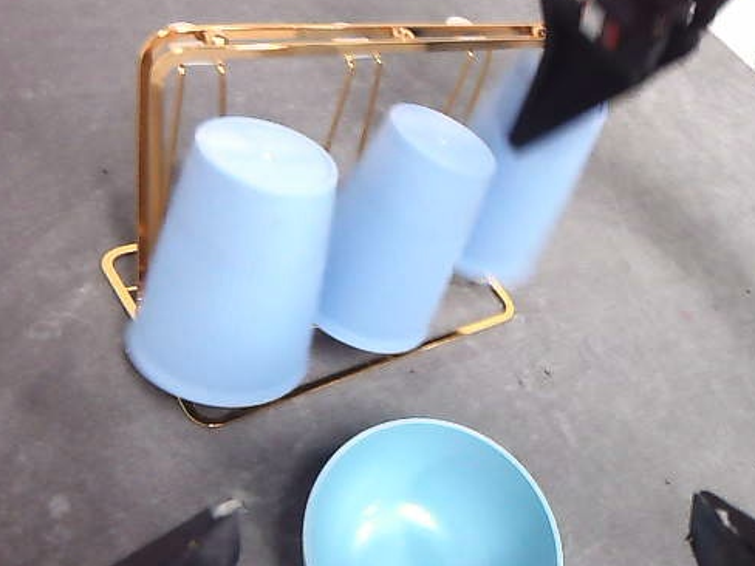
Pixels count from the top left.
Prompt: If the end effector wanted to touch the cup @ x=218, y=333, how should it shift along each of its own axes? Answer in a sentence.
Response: In the gripper frame, the offset from the fingertips to the cup @ x=218, y=333 is 10.6 cm to the left, 2.7 cm down and 17.6 cm forward.

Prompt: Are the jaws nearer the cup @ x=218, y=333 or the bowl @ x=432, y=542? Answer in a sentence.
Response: The cup is closer.

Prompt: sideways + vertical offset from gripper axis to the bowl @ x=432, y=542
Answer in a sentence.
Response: Move the gripper 1.8 cm to the left and 14.6 cm down.

